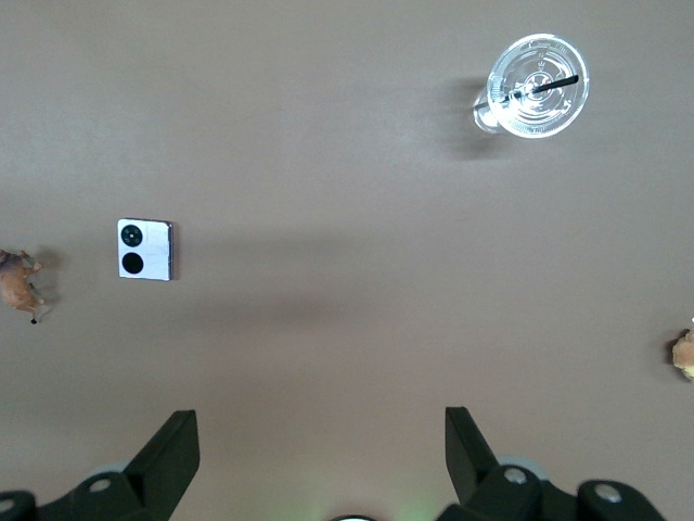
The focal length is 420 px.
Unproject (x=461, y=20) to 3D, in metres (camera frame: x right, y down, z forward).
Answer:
(0.142, -0.307, 0.527)

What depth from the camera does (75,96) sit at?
0.571m

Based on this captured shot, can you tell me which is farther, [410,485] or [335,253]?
[410,485]

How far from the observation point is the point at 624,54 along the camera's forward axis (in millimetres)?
524

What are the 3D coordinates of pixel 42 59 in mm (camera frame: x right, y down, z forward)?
(-416, -275, 564)

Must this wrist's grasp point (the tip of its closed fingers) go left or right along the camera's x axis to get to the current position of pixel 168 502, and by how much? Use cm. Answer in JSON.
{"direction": "left", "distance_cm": 4.4}

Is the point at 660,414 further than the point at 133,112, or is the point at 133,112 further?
the point at 660,414

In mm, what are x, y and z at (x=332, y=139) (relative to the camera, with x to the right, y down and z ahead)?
(-23, -165, 564)

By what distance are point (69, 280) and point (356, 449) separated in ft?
1.663

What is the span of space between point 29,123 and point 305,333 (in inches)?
19.19

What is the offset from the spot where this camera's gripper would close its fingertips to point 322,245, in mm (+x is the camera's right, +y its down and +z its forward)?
(-27, -83, 430)

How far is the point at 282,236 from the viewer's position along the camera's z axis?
23.40 inches

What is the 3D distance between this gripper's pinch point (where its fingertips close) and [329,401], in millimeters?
501

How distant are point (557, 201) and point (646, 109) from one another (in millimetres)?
156

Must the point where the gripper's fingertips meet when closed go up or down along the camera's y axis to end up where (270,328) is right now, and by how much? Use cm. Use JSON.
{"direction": "down", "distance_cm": 3.8}

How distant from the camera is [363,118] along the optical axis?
55.7 centimetres

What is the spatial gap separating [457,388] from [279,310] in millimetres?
288

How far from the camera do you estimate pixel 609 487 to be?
0.096 m

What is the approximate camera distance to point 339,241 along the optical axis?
591 mm

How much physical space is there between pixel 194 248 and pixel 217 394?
23.1cm

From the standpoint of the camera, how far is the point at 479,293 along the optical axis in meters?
0.595

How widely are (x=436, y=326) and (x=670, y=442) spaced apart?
39.8cm

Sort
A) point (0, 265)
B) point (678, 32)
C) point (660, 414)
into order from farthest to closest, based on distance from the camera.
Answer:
point (660, 414), point (0, 265), point (678, 32)

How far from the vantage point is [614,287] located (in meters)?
0.582

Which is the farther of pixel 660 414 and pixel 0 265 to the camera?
pixel 660 414

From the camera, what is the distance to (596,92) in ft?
1.753

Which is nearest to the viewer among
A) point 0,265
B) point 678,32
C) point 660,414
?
point 678,32
